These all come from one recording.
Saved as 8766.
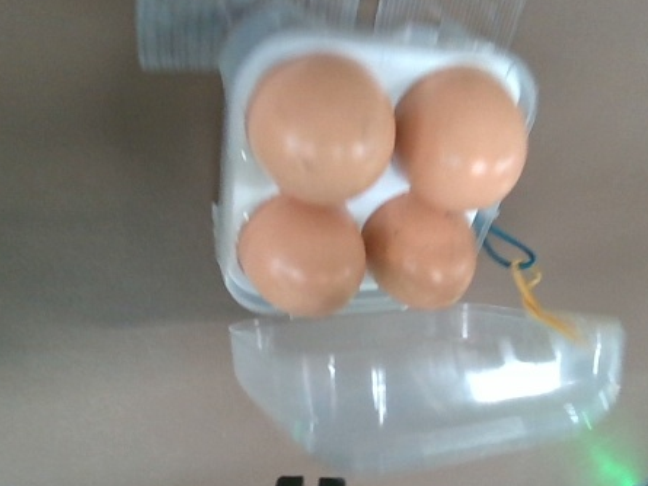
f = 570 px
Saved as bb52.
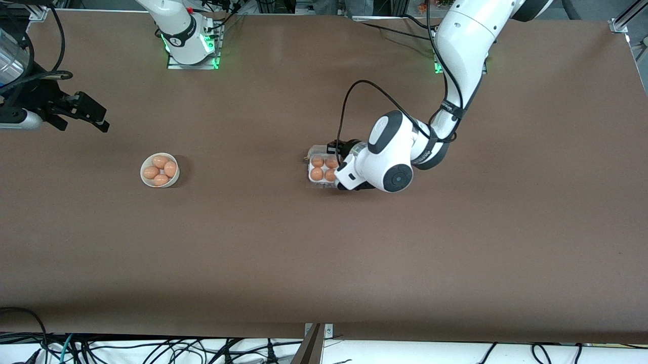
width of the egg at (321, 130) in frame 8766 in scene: 4.3 centimeters
